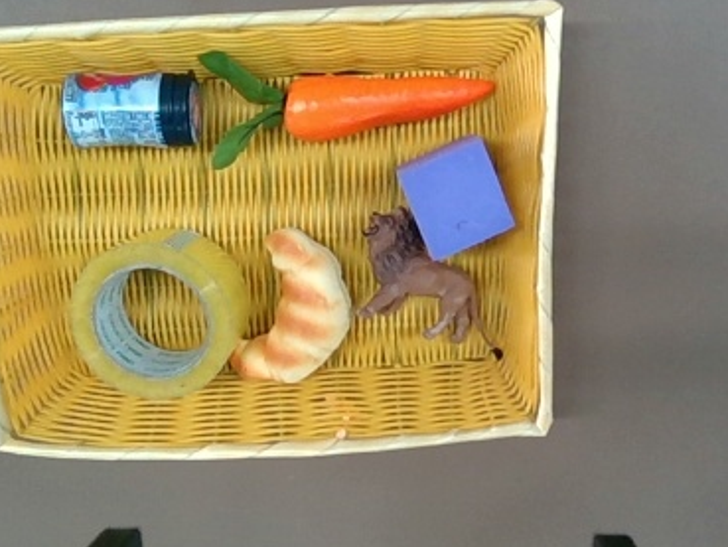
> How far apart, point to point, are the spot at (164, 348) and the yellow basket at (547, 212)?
30.2 centimeters.
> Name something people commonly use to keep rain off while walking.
An umbrella
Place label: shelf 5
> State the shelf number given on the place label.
Shelf 5
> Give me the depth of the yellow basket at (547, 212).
48.9 centimeters.
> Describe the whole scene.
Seen from above, a yellow woven basket with a pale rim sits on a plain grey-brown surface. Along its top are a small labelled container and an orange carrot with green leaves, while a roll of clear yellowish tape, a croissant-shaped item, a brown lion figurine and a purple block fill the rest. Two dark gripper tips show at the bottom edge of the picture.
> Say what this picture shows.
A yellow woven basket on a grey-brown surface holds a toy carrot, a small container with a dark lid, a roll of tape, a croissant-shaped item, a purple block and a lion figurine.
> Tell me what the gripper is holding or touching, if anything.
The gripper isn't holding or touching anything.
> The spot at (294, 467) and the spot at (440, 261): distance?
20.7 centimeters.
